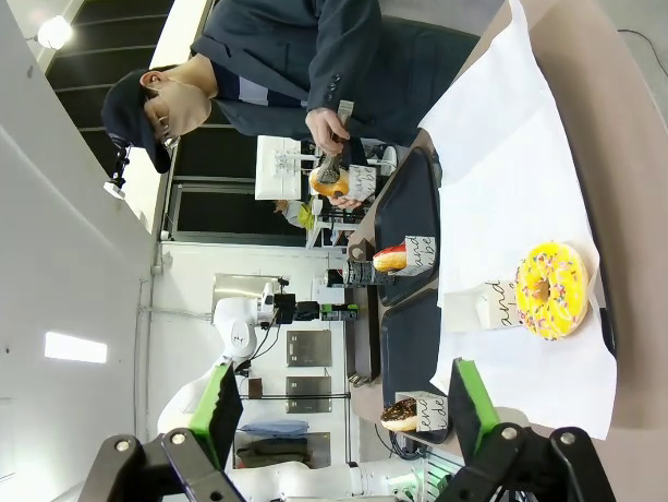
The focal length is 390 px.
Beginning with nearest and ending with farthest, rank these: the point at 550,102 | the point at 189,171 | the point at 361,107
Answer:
the point at 550,102, the point at 361,107, the point at 189,171

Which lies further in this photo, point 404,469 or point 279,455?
point 279,455

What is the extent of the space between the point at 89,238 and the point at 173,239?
1.384 meters

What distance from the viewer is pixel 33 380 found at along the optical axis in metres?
1.717

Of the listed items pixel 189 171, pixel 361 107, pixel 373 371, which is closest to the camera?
pixel 361 107

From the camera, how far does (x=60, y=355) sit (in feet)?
6.708

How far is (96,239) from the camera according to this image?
2.585 m

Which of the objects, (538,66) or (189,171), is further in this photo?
(189,171)

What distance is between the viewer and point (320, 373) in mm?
3760

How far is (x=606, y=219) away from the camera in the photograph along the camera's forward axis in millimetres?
301

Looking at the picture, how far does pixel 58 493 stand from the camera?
169.7 centimetres

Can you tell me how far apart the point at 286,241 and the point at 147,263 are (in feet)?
4.704

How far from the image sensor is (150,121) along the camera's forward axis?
689 millimetres

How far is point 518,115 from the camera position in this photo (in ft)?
1.327

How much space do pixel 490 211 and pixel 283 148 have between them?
289.7 centimetres

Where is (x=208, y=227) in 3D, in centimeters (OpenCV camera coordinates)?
(-131.7, -24.9, 400.8)

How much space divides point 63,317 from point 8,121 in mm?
1280

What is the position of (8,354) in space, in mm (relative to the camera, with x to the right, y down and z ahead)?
(-1718, 536, 1518)

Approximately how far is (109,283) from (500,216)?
3087mm

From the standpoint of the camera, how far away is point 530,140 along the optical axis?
0.388 m

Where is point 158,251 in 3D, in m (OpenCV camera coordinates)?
(-1.795, 0.002, 3.774)

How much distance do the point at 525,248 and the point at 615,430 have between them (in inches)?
8.43

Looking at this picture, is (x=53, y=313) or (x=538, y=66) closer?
(x=538, y=66)
